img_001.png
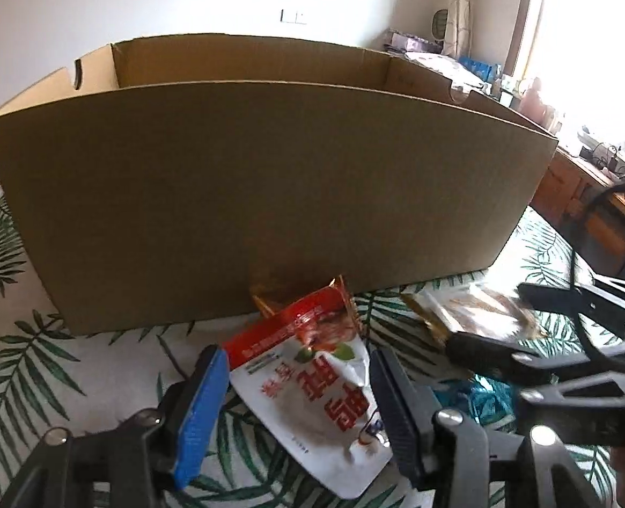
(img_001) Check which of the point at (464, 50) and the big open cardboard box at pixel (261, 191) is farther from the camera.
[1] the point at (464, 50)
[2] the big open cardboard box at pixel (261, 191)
1
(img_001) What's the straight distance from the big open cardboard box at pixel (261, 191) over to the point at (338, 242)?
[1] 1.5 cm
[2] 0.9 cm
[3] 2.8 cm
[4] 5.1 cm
4
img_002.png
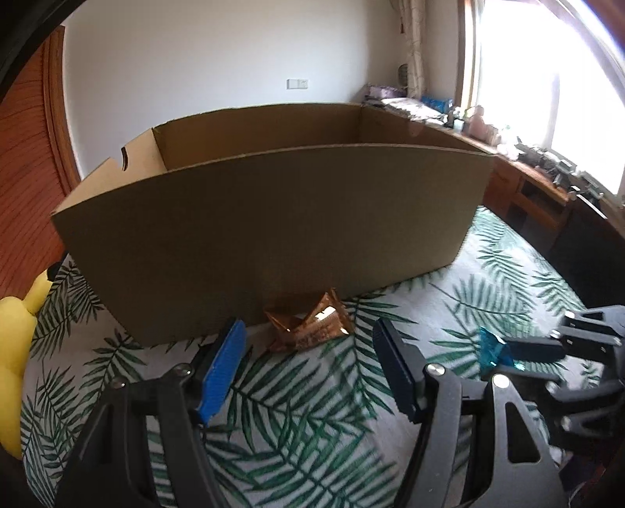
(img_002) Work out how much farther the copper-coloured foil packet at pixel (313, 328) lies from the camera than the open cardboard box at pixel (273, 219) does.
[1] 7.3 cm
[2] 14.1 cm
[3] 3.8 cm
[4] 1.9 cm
3
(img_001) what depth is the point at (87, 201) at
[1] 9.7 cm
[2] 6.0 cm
1
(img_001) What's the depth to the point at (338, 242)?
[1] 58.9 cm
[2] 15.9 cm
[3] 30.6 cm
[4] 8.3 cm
2
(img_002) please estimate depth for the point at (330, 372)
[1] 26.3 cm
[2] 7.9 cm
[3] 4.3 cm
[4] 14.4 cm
4
